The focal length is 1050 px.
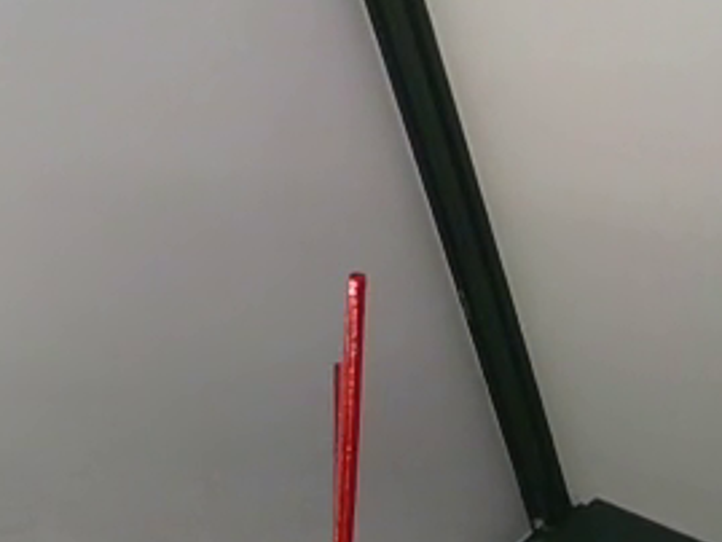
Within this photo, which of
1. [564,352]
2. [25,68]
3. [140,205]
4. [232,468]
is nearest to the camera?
[25,68]

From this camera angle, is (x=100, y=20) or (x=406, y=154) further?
(x=406, y=154)

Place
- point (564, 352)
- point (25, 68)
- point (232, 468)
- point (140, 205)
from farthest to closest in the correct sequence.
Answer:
1. point (564, 352)
2. point (232, 468)
3. point (140, 205)
4. point (25, 68)

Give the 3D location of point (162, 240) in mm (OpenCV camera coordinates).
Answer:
(-129, -19, 681)

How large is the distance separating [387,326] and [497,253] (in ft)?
0.34

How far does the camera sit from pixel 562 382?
2.820 feet

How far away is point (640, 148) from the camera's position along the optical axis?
2.190ft

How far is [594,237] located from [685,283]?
7.4 cm

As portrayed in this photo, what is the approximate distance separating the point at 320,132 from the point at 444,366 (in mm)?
227

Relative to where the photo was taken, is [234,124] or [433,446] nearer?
[234,124]

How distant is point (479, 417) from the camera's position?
2.926 feet

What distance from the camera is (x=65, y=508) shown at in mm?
664

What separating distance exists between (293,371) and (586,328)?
0.22m

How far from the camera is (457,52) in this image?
74.7cm

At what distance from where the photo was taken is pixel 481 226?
82.0cm

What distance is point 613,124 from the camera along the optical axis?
2.205 feet

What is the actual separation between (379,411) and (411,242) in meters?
0.13

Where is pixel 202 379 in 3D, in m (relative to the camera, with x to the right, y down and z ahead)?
(-0.109, 0.075, 0.715)

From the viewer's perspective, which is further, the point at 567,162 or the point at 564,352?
the point at 564,352

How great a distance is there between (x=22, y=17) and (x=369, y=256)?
1.001 feet

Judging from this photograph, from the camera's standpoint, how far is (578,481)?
91.7 cm

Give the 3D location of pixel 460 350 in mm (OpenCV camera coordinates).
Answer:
(80, 66, 865)

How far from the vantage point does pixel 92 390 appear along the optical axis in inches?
26.18
